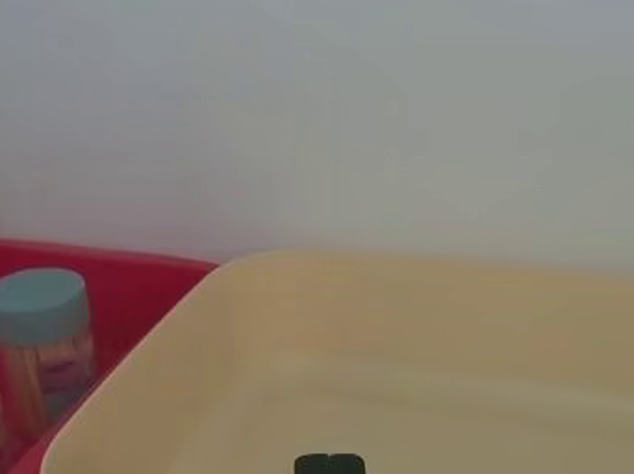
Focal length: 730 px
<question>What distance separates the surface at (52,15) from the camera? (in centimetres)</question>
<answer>41.3 centimetres</answer>
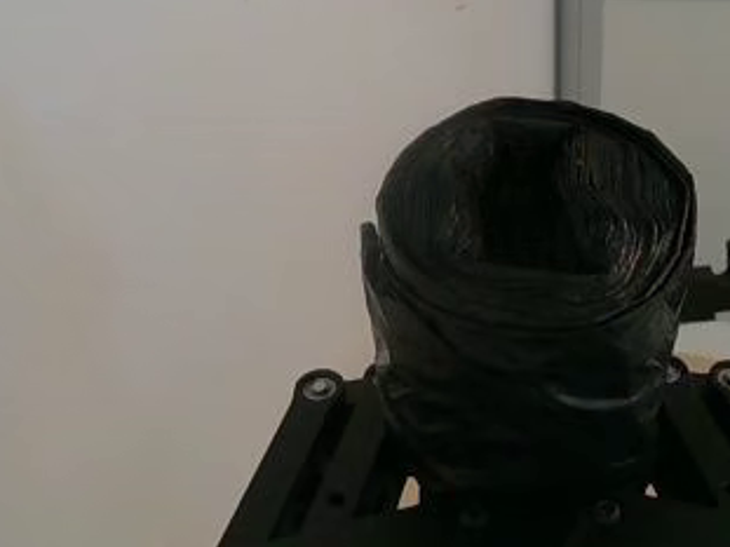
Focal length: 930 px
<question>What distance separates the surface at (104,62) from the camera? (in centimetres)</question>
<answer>27.0 centimetres</answer>
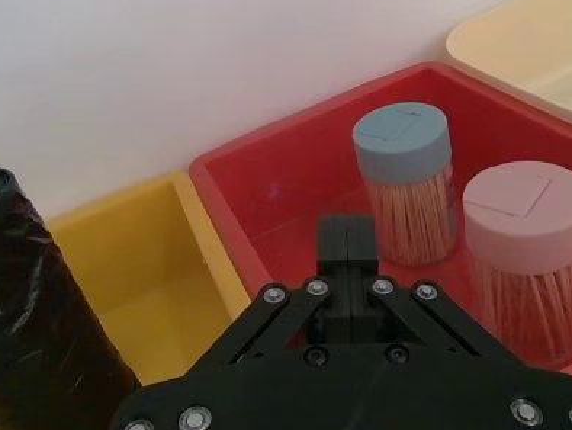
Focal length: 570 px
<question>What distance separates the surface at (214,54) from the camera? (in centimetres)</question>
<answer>34.0 centimetres</answer>
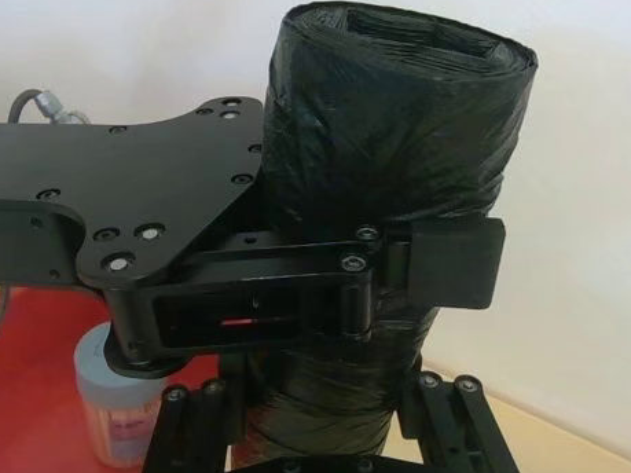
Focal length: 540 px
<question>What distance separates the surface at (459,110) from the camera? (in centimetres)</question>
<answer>9.6 centimetres</answer>
